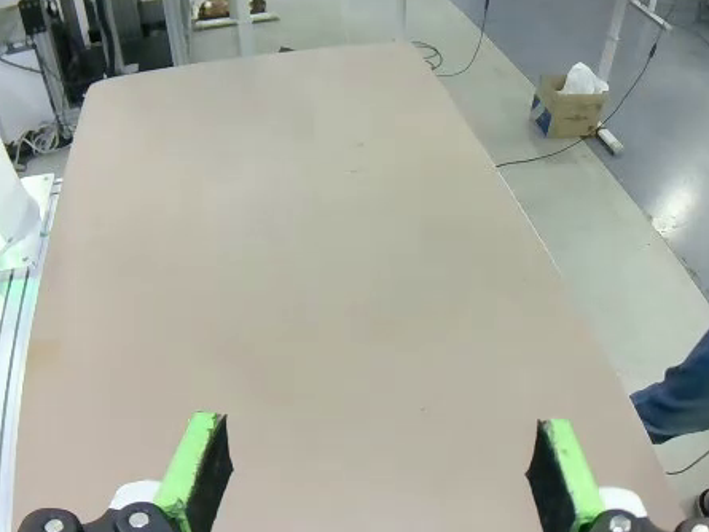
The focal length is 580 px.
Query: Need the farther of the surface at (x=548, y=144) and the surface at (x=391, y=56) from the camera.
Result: surface at (x=548, y=144)
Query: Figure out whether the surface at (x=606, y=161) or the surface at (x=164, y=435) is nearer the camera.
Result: surface at (x=164, y=435)
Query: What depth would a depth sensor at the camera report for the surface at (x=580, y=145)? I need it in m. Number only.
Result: 2.41
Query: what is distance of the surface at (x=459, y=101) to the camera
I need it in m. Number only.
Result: 2.61
